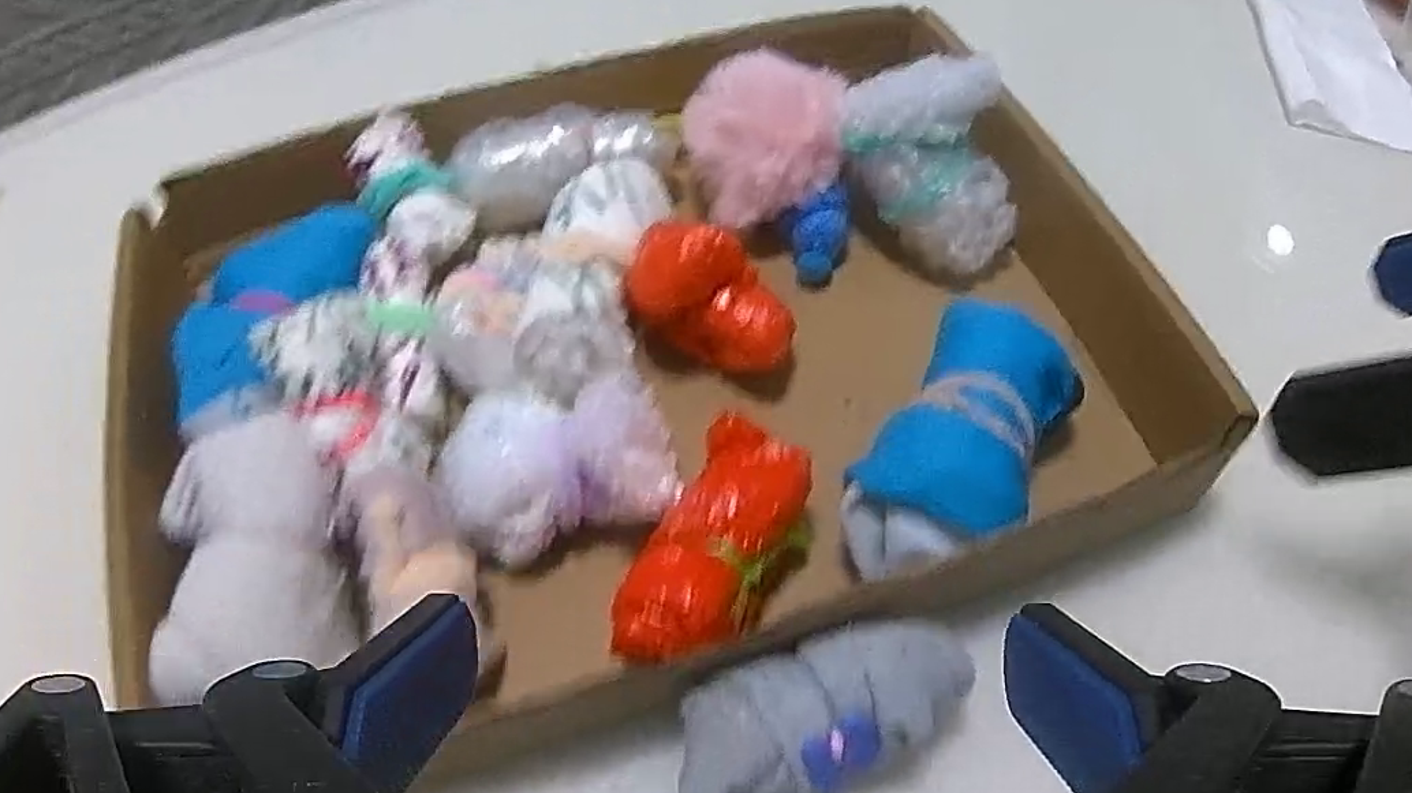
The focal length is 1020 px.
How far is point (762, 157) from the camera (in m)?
0.328
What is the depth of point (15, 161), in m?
0.393
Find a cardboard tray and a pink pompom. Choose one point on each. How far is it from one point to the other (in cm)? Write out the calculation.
Cardboard tray: at (1162, 416), depth ≈ 30.0 cm
Pink pompom: at (761, 122), depth ≈ 32.8 cm
Difference across the image ≈ 15.9 cm
Depth difference = 32.8 − 30.0 = 2.8 cm
Straight-line distance = √(difference across the image² + depth difference²) = √(15.9² + 2.8²) = 16.1 cm
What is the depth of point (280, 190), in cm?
33.3
